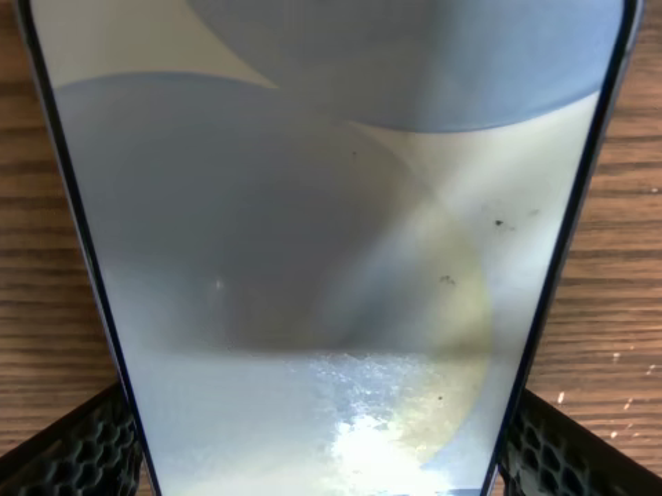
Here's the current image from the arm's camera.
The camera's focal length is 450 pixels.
The camera sees point (0, 236) at a depth of 7.9 cm.
Along the camera's viewing axis, point (331, 262) is 6.9 cm out.
The camera sees point (222, 190) at a depth of 6.3 cm.
The distance of point (595, 353) from point (437, 431) is about 3.8 cm.
Measured from the camera, point (346, 236) is 6.7 cm away.
Measured from the camera, point (437, 431) is 8.6 cm away.
The depth at point (173, 334) is 7.4 cm.
